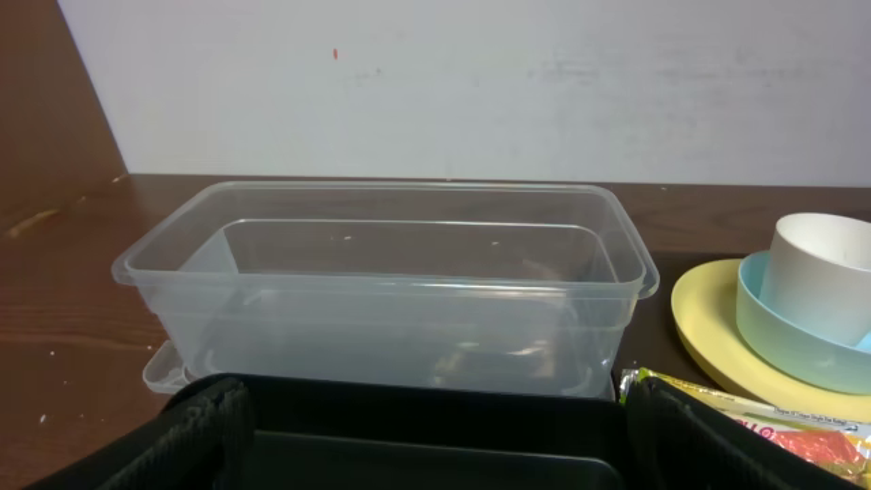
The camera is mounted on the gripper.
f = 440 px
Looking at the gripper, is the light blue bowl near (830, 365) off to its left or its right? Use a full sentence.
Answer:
To bring the tool in line with the light blue bowl near (830, 365), nudge it right.
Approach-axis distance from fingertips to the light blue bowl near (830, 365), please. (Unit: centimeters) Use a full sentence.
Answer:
In the pointing direction, the distance still to close between the jaws and the light blue bowl near (830, 365) is 14.1 centimeters.
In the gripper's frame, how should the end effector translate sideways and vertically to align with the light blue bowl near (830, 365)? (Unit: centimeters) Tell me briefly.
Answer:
Go 24.3 centimeters to the right and 11.4 centimeters down.
